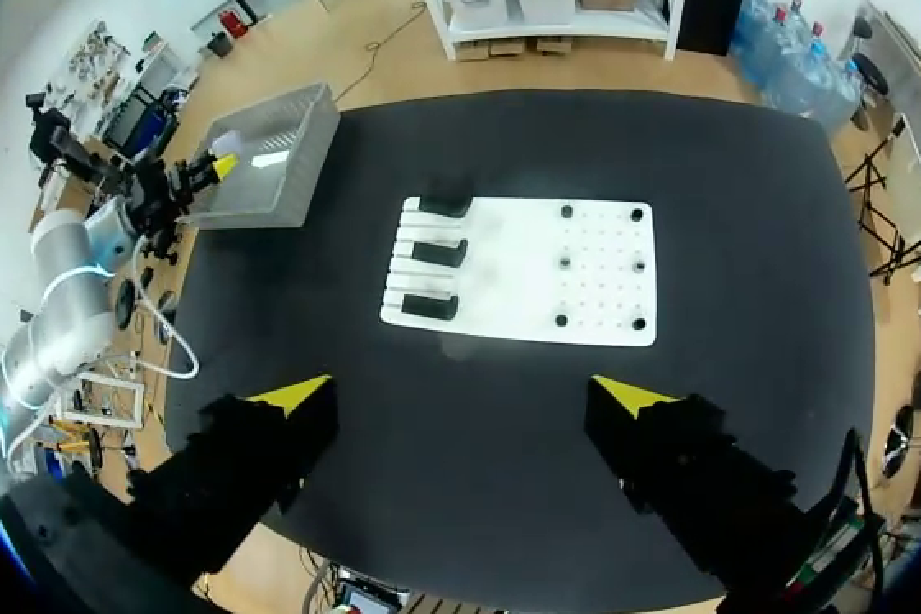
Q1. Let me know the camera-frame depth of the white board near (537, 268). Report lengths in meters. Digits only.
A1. 0.360

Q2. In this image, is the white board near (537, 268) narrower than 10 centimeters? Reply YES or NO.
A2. NO

